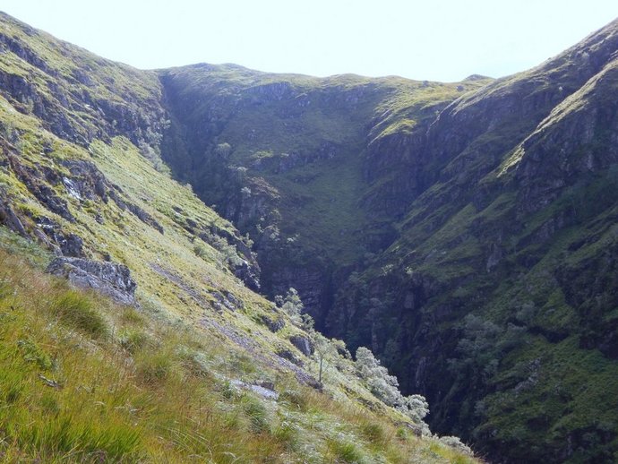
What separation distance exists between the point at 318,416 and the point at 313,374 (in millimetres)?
49484

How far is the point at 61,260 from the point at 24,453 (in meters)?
13.5

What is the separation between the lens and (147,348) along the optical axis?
319 inches

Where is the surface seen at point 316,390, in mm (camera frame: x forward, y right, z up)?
(13047, 223, -4660)

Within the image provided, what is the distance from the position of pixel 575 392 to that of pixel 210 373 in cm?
8388

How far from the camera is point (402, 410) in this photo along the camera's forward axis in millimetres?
74438

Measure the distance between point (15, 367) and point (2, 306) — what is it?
1.70 meters

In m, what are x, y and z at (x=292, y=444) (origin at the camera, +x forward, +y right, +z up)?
(6.61, -0.25, -3.16)

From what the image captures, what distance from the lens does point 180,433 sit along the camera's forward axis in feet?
16.6

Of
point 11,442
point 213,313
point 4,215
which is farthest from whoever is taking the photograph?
point 213,313

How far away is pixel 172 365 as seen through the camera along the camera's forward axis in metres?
7.43

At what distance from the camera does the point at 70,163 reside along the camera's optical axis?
184 feet

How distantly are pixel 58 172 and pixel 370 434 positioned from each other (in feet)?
173

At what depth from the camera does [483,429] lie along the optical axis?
77.9 metres

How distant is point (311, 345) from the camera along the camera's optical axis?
75438 mm

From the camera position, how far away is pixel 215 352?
1134cm

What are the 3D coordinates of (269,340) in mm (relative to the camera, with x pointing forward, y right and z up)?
(56188, -5032, -13738)

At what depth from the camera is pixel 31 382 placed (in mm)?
4371

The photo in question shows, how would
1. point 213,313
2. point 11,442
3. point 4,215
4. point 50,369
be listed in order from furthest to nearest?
point 213,313 → point 4,215 → point 50,369 → point 11,442

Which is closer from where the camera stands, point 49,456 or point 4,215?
point 49,456

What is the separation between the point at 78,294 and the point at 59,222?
31.7 m

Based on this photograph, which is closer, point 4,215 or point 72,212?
point 4,215

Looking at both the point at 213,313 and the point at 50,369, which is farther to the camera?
the point at 213,313
